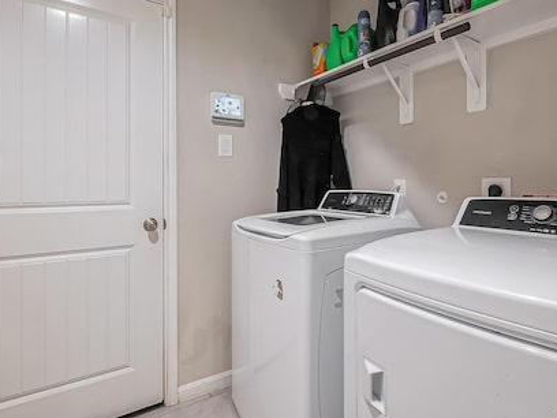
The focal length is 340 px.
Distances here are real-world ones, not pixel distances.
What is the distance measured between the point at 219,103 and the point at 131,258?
96cm

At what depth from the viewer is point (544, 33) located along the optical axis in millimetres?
1188

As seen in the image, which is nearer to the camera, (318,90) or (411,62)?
(411,62)

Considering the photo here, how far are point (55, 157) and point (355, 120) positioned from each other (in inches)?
64.0

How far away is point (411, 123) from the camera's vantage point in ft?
5.74

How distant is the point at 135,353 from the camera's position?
6.17 ft

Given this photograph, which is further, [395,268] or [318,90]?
[318,90]

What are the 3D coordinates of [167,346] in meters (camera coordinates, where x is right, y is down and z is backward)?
(-0.58, 0.72, -1.95)

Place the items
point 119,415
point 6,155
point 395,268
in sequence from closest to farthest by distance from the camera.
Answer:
point 395,268
point 6,155
point 119,415

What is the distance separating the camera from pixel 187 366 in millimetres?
2016

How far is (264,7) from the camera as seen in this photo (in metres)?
2.12

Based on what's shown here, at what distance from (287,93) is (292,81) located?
0.41 feet

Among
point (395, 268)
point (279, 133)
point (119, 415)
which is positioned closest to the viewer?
point (395, 268)

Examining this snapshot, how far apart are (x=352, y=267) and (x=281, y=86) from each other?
156 centimetres

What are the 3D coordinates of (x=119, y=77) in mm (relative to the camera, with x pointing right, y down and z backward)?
(-785, -668, -1739)

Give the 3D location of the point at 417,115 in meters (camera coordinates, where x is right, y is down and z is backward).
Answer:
(0.74, -0.50, -1.72)

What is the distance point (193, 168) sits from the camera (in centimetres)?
197

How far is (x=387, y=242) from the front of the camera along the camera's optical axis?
1.02 metres

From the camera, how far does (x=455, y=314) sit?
701mm

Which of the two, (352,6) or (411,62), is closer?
(411,62)

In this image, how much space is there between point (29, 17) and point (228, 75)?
931 millimetres

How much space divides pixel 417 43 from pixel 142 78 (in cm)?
137

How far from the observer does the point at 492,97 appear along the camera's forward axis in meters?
1.38
